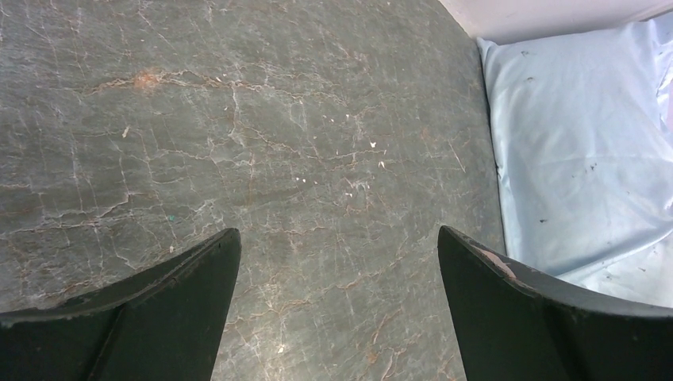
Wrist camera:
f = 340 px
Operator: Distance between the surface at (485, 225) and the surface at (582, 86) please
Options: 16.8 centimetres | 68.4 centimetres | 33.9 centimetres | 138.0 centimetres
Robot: 33.9 centimetres
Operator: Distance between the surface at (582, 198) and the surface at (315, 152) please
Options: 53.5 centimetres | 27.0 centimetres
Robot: 53.5 centimetres
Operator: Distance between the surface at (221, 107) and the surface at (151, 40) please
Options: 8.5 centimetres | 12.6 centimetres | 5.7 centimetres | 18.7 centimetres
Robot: 5.7 centimetres
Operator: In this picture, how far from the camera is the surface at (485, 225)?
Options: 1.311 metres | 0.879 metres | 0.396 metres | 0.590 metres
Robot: 0.590 metres
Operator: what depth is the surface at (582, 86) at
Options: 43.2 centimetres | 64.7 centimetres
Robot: 64.7 centimetres
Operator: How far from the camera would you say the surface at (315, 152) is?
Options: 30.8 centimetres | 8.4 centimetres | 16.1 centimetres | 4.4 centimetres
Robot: 30.8 centimetres
